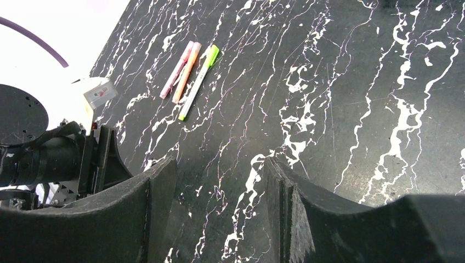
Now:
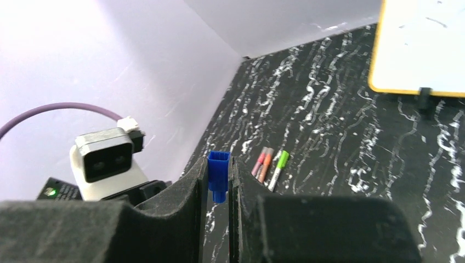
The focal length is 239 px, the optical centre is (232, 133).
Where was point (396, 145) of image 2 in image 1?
[346, 38]
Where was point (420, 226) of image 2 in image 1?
[356, 127]
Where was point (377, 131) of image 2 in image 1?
[327, 21]
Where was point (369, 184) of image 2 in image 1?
[309, 83]
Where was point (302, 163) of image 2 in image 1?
[234, 60]
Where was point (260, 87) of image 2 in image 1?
out of view
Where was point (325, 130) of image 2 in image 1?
[266, 21]
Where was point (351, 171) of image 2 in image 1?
[291, 69]
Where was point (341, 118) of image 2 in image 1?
[287, 5]
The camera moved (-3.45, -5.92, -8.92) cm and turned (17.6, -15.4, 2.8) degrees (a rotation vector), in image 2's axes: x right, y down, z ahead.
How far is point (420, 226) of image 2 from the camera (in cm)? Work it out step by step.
Match in image 1: (356, 127)
Lens distortion: small
Without the rotation = (356, 127) rotated by (-17.6, 15.4, -2.8) degrees = (463, 200)
Shift in x = 463 − 420 = 43 px
Pixels from centre = 463 − 232 = 231 px
Depth = (focal length × move right − pixels from centre × move ahead) ÷ shift = (239 × (-3.45) − 231 × (-8.92)) ÷ 43 = (-824.55 − (-2060.52)) ÷ 43 = 1235.97 ÷ 43 = 28.7 cm
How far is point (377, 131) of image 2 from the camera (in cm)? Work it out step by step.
Match in image 1: (327, 21)
Lens distortion: small
Without the rotation = (327, 21) rotated by (-17.6, 15.4, -2.8) degrees = (393, 86)
Shift in y = 86 − 131 = -45 px
Pixels from centre = 86 − 133 = -47 px
Depth = (focal length × move down − pixels from centre × move ahead) ÷ shift = (239 × (-5.92) − (-47) × (-8.92)) ÷ (-45) = (-1414.88 − 419.24) ÷ (-45) = -1834.12 ÷ (-45) = 40.8 cm
